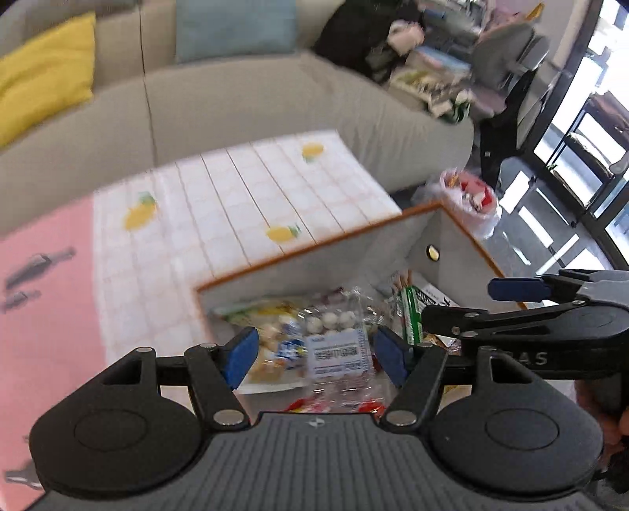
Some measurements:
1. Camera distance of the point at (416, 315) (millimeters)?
316 mm.
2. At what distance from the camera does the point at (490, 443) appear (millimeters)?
45 mm.
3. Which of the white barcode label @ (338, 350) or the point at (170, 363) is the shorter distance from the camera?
The point at (170, 363).
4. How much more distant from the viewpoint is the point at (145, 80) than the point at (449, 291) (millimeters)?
325 mm.
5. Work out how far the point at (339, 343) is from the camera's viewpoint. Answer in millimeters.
258 mm.
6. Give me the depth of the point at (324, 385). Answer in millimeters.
249 mm.
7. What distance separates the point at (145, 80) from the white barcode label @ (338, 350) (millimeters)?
988 mm.
